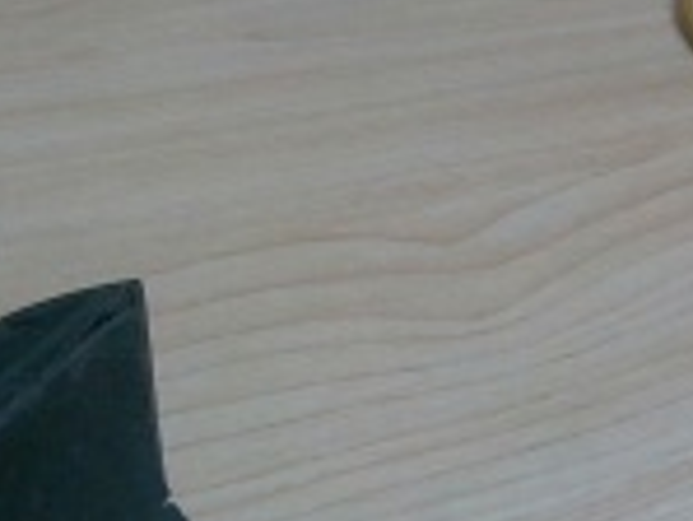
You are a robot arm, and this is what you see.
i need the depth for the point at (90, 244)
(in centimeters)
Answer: ~22.9 cm
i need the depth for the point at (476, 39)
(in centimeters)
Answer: ~29.6 cm
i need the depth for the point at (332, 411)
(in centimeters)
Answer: ~18.5 cm
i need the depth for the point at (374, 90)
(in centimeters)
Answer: ~27.4 cm
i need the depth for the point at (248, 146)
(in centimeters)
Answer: ~25.7 cm
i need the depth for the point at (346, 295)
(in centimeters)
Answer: ~21.0 cm
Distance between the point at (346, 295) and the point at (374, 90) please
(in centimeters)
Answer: ~8.3 cm
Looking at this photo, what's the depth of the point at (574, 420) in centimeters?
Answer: ~17.8 cm
